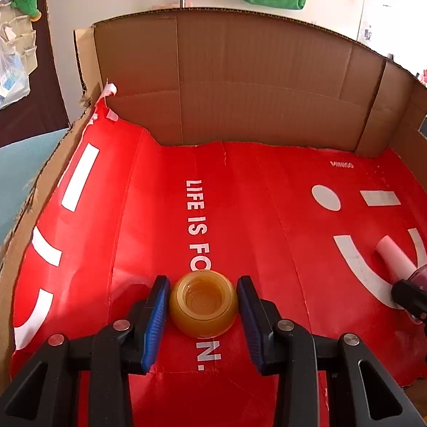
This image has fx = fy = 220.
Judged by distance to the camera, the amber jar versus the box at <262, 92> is closer.
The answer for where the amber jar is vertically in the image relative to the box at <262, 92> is down.
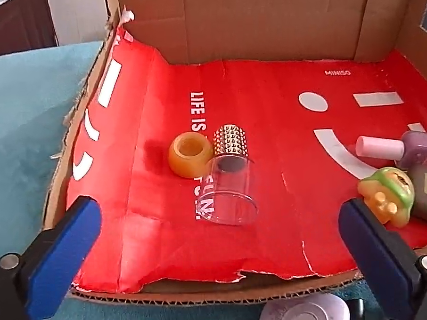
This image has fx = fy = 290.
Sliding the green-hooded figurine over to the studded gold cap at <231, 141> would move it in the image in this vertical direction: up.
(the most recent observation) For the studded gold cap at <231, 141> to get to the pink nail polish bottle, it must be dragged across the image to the right.
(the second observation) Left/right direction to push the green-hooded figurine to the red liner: left.
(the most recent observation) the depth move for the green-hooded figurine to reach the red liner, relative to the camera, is farther
